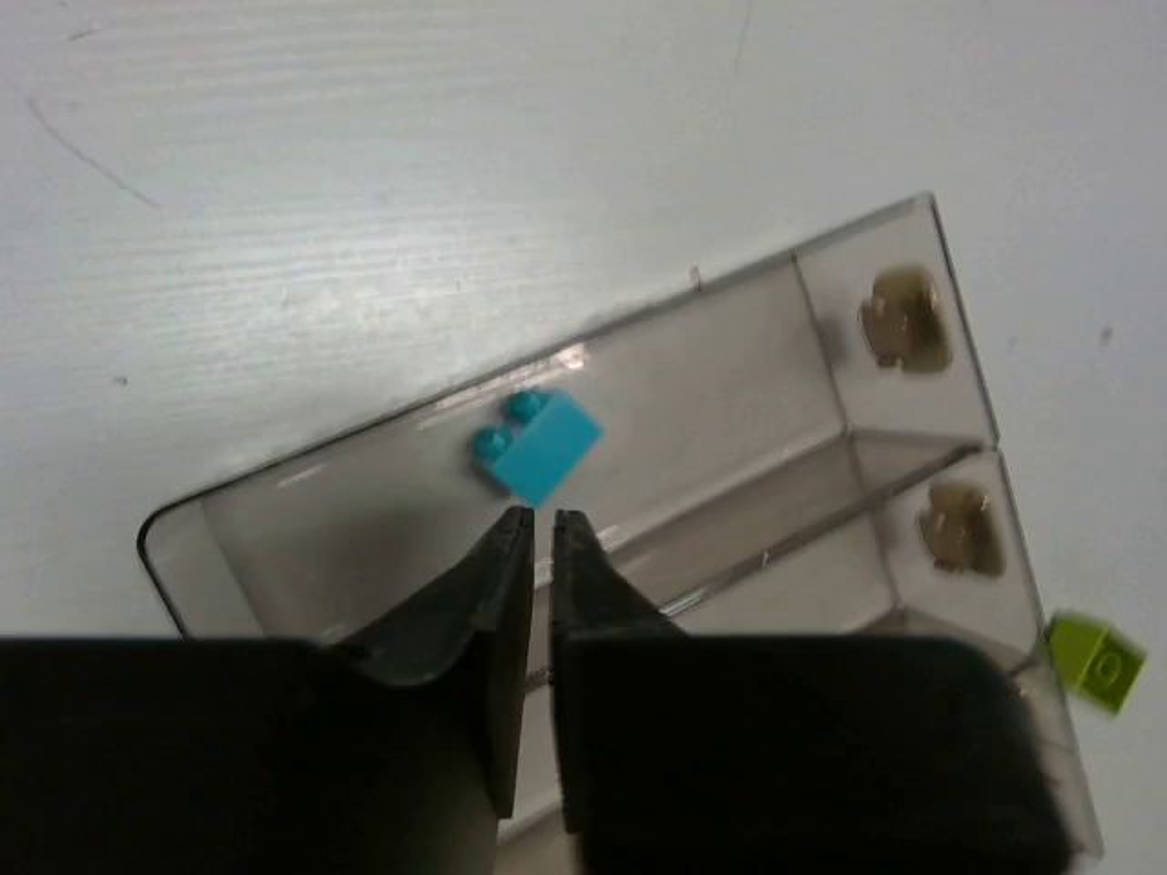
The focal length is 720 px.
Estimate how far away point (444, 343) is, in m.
0.229
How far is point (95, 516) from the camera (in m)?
0.204
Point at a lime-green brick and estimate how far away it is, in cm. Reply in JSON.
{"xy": [1096, 660], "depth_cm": 30.7}
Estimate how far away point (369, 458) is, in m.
0.225
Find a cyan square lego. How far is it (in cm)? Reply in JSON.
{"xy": [557, 438], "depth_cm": 20.9}
